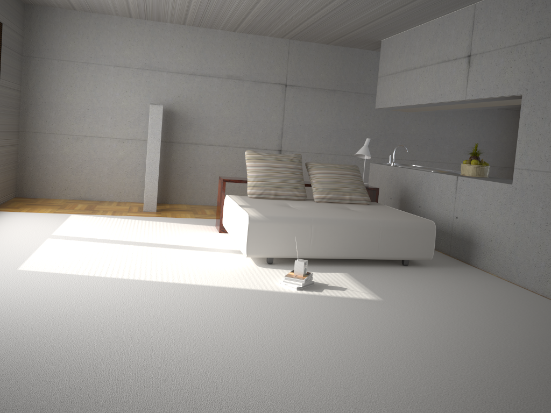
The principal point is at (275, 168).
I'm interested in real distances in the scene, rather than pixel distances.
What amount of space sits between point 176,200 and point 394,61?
4.42m

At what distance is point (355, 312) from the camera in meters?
3.70

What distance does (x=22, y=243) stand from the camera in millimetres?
4937

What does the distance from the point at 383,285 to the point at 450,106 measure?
3.45 metres

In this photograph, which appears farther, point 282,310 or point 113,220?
point 113,220

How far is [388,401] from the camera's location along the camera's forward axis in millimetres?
2431

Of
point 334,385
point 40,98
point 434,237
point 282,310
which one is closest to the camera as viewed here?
point 334,385

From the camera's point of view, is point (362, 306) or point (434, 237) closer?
point (362, 306)

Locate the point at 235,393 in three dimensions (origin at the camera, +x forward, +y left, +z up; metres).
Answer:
(2.39, 0.20, -1.13)

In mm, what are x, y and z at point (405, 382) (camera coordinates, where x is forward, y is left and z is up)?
(2648, -723, -1190)

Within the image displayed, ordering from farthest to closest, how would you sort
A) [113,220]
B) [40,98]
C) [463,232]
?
[40,98], [113,220], [463,232]

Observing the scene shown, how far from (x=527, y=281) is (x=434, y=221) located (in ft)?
5.63

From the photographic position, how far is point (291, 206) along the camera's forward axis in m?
5.71

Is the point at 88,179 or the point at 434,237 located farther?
the point at 88,179

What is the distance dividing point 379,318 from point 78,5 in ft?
21.7

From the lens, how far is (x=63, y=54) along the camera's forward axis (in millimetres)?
7848

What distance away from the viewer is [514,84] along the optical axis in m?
5.10

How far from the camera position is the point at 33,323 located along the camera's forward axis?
3023 mm

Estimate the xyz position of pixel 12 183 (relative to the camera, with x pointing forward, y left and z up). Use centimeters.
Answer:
(761, 420, -24)

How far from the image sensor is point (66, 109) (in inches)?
312

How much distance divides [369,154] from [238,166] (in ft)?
9.00

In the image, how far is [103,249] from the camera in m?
4.96

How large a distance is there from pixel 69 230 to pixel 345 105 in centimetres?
547
